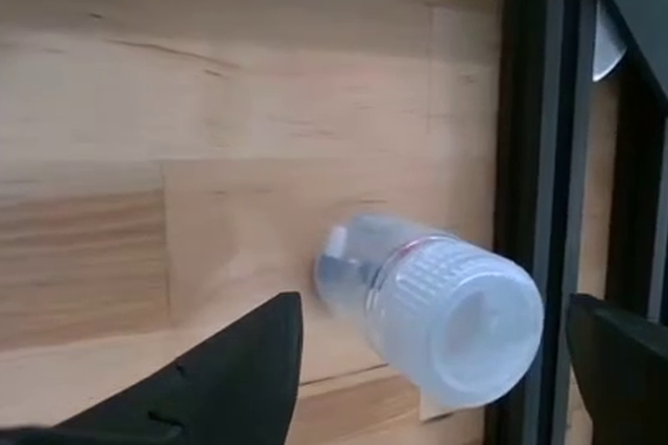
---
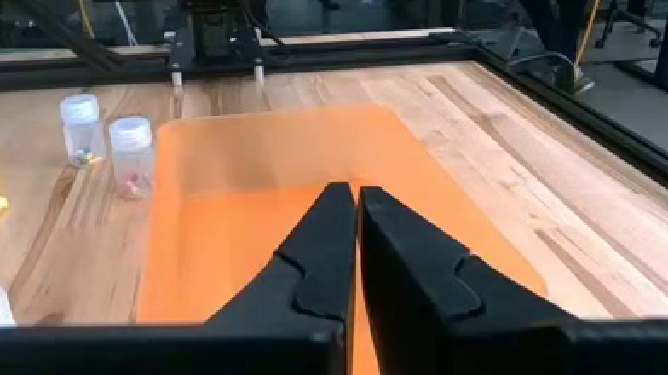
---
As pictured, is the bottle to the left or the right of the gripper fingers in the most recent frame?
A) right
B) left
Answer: B)
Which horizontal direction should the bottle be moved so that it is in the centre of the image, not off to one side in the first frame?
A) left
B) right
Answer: A)
